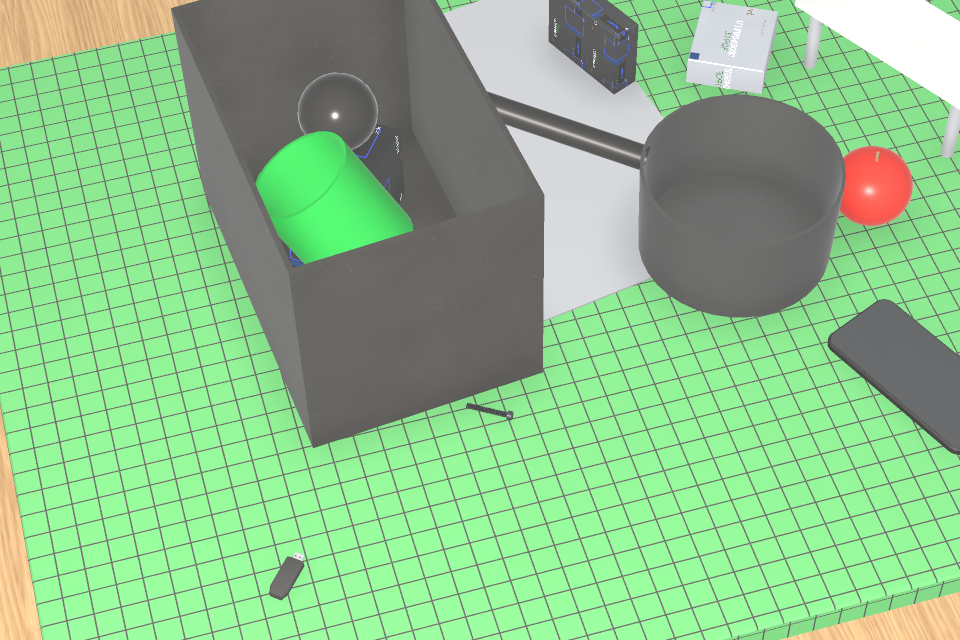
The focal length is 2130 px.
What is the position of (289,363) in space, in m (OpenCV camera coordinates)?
(-0.151, 0.034, 1.685)

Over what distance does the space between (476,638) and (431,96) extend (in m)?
0.479

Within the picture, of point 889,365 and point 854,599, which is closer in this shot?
point 854,599

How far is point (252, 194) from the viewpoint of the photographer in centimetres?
158.9

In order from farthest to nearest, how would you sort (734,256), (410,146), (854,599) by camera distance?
(410,146)
(734,256)
(854,599)

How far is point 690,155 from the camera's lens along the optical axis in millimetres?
1853

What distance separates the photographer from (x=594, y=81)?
1957mm

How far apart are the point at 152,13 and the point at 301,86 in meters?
1.163

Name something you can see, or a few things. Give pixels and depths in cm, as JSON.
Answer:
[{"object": "plug", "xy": [286, 576], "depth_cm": 162.6}, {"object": "pot", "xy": [722, 195], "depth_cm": 186.2}]

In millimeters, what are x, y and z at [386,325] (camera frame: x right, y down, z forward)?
(-71, 4, 1624)

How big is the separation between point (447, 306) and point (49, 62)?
565 millimetres

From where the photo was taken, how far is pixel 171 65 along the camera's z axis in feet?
6.502

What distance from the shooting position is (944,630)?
2.306 meters

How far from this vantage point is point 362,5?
1781mm

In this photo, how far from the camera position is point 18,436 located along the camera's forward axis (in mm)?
1722

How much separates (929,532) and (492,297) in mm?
385

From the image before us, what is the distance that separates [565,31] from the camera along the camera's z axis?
1.954 meters

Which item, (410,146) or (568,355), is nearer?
(568,355)
